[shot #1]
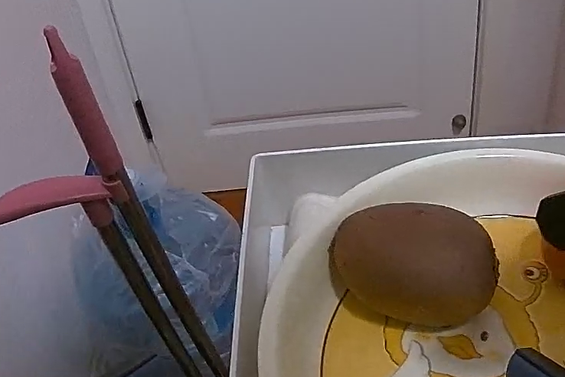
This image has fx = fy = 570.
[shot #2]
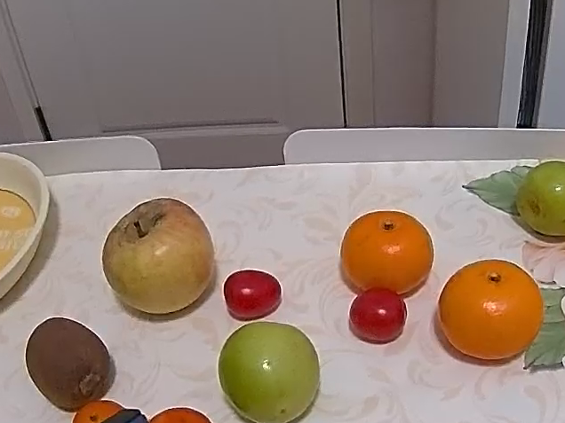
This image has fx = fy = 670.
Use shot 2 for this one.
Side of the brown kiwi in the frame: left.
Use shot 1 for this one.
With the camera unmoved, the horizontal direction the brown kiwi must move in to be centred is left.
